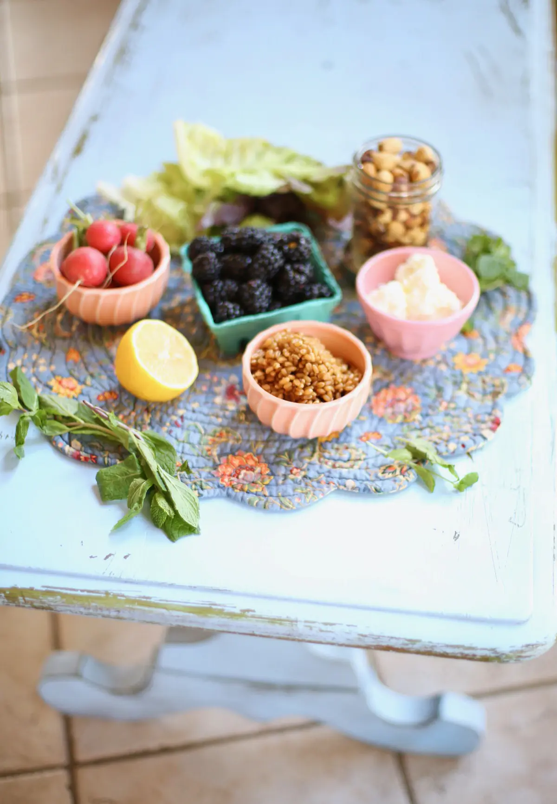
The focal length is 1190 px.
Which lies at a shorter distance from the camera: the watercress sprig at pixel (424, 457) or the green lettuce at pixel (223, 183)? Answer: watercress sprig
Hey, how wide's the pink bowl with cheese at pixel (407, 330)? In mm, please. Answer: 97
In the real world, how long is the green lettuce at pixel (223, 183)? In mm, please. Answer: 227
